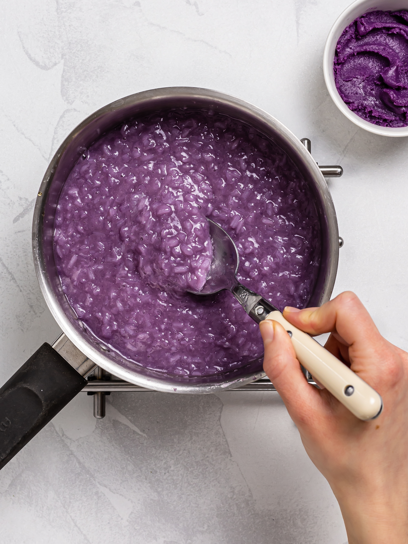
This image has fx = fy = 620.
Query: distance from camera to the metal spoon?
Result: 388 millimetres
